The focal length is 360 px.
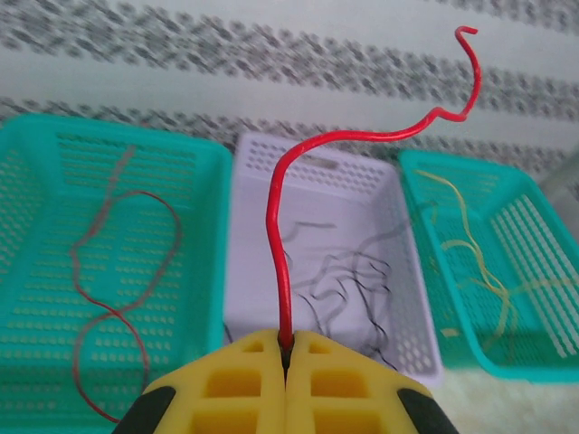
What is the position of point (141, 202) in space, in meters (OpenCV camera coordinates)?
(-0.201, -0.024, 0.502)

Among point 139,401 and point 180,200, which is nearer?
point 139,401

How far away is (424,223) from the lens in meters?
0.479

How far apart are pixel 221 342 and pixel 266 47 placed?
0.347 metres

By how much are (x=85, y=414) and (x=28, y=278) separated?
168 millimetres

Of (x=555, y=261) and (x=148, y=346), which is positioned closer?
(x=148, y=346)

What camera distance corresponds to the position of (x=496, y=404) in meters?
0.456

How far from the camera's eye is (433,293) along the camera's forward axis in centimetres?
44.9

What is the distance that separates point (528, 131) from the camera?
2.152ft

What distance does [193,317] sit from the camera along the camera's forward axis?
1.265ft

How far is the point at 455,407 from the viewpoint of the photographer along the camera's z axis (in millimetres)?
441

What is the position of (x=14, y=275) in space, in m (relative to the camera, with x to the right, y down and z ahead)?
(-0.303, 0.062, 0.397)

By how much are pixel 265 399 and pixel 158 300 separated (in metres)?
0.400

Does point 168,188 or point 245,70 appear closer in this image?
point 245,70

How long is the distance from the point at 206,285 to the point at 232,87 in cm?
26.8

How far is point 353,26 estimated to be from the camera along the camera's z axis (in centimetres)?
43.8

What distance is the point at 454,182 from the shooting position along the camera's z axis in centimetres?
61.7

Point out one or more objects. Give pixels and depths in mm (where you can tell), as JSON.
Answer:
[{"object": "red cable", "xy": [276, 226]}, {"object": "lilac basket", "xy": [249, 272], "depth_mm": 479}]
